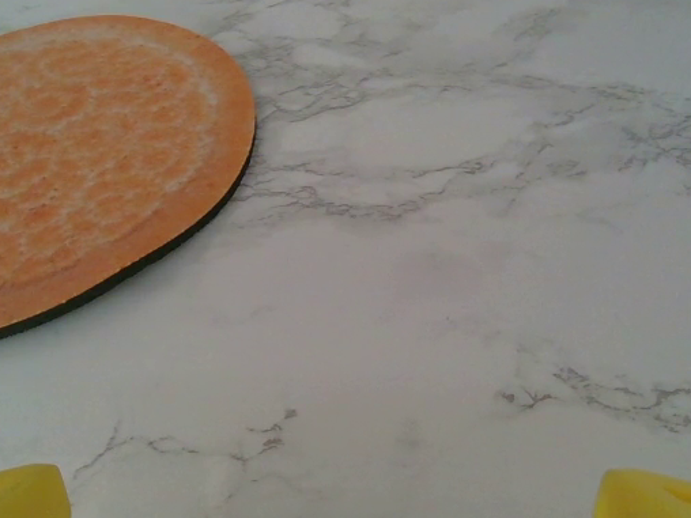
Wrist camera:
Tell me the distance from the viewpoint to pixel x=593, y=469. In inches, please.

5.8 in, roughly.

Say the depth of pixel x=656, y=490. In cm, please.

7.9 cm or so.

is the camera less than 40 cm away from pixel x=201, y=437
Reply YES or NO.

YES

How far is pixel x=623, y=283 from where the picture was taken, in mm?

I'd estimate 189 mm.

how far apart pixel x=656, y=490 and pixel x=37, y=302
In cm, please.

Around 18.3 cm, point to point.

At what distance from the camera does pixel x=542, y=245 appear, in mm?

That's 201 mm.

